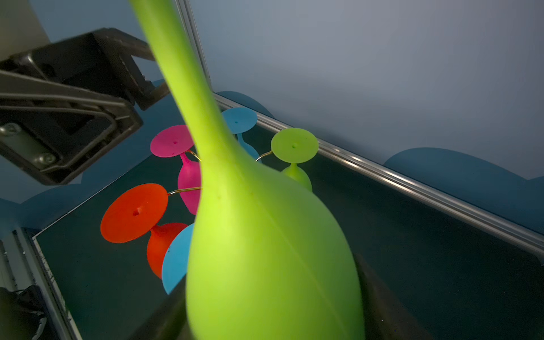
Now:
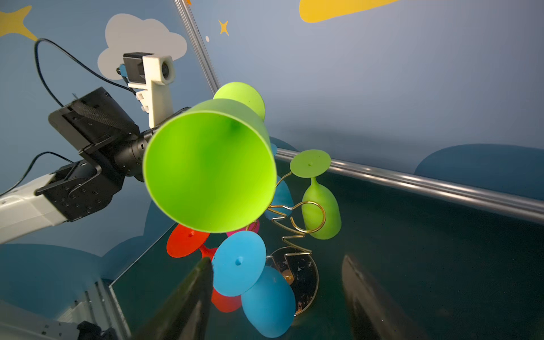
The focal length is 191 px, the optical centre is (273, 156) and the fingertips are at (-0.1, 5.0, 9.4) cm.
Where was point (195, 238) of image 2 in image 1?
[144, 217]
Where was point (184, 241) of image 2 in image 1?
[127, 220]
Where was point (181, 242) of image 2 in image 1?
[124, 221]
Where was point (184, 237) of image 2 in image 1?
[128, 214]
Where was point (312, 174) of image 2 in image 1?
[295, 160]
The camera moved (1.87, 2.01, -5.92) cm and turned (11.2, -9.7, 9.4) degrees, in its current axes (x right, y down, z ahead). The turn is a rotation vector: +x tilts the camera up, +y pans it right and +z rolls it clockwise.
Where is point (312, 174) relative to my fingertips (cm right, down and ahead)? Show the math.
Same point in image 1: (295, 160)
Lens distortion: small
Corrected for the turn = (295, 160) rotated by (-11.2, 9.7, -9.4) degrees = (333, 192)
Shift in x = 333 - 312 = 21 px
Pixels from centre = 333 - 273 = 60 px
Depth = (focal length * move right - pixels from centre * move ahead) / shift = (191 * 1.87 - 60 * (-5.92)) / 21 = (357.17 - (-355.2)) / 21 = 712.37 / 21 = 33.9 cm
Right of the camera = (x - centre x) * depth / focal length = (312 - 273) * 33.9 / 191 = 6.9 cm
Down from the camera = (y - centre y) * depth / focal length = (174 - 156) * 33.9 / 191 = 3.2 cm
Offset = (right, down, depth) - fingertips = (6.9, 3.2, 33.9) - (-0.1, 5.0, 9.4) = (7.0, -1.8, 24.5) cm
If I closed now, would that point be between the fingertips? no
